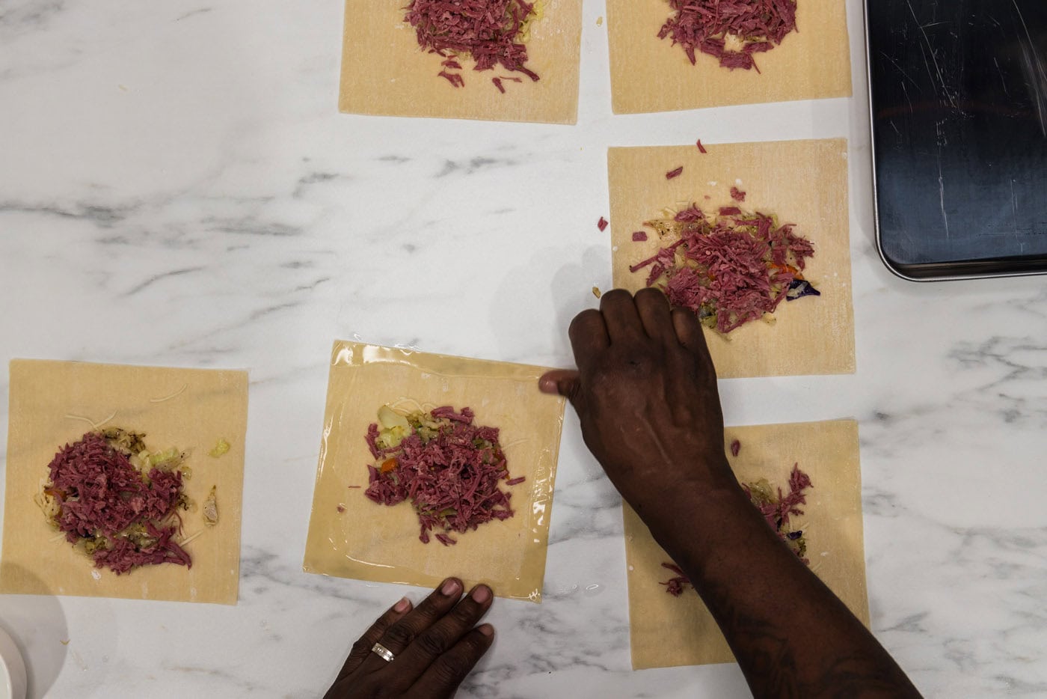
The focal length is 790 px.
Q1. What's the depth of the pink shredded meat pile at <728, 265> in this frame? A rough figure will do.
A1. 0.53 m

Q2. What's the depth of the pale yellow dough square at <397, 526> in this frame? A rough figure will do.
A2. 0.55 m

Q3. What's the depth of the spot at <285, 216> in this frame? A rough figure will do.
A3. 0.56 m

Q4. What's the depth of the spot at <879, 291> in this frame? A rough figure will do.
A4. 0.55 m

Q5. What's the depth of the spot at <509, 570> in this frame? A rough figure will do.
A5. 0.55 m

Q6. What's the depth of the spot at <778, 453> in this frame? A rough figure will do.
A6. 0.55 m

